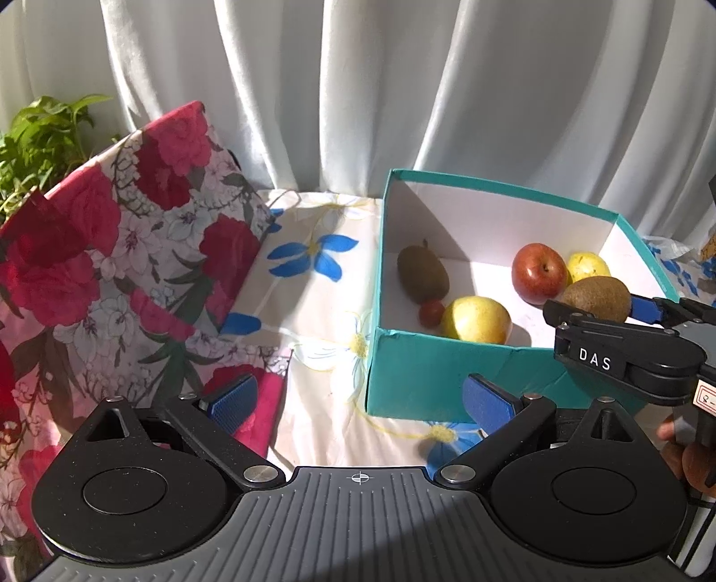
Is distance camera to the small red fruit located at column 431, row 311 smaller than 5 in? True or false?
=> False.
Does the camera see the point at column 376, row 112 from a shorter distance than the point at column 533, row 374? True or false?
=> False.
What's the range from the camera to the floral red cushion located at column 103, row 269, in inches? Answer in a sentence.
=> It's roughly 8.0 in from the lens.
